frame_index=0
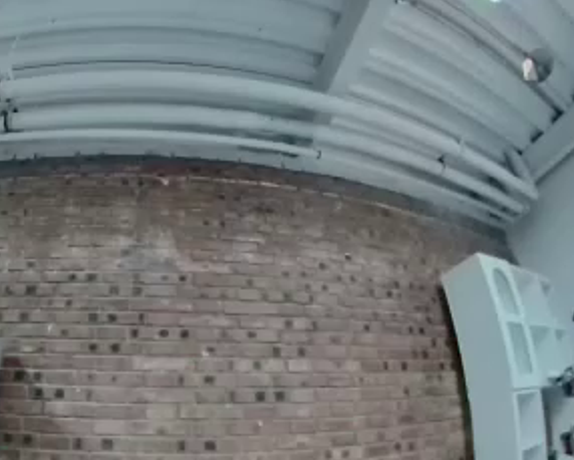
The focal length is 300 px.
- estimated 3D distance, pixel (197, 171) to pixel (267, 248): 0.55 m
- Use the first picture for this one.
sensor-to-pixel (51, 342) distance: 0.79 m
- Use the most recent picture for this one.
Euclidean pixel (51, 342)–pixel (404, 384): 1.54 m
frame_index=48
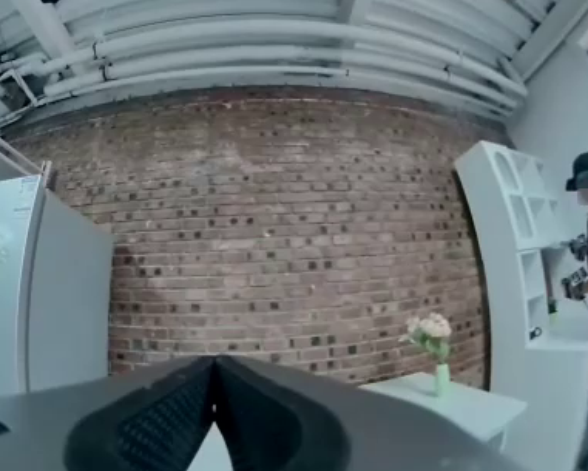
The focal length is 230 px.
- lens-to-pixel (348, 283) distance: 1.18 m
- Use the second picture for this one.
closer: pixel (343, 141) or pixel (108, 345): Pixel (108, 345)
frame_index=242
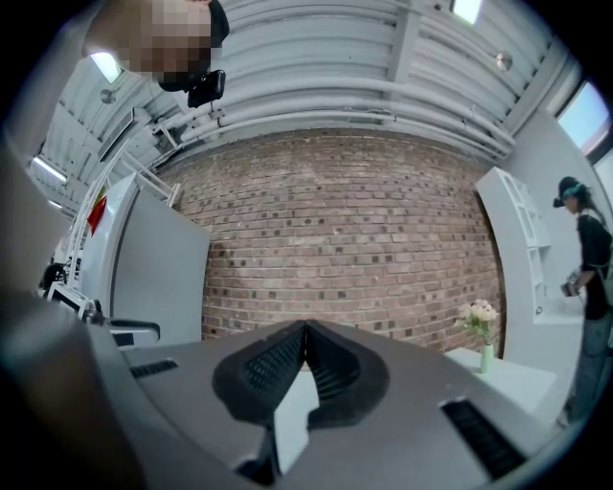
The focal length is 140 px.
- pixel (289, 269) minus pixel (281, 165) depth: -0.23 m
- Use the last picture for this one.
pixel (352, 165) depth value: 0.96 m
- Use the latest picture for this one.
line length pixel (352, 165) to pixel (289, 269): 0.86 m
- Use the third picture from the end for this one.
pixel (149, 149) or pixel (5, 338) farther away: Pixel (149, 149)
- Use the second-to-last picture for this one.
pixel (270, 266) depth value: 1.10 m
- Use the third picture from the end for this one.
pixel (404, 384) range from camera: 1.35 m
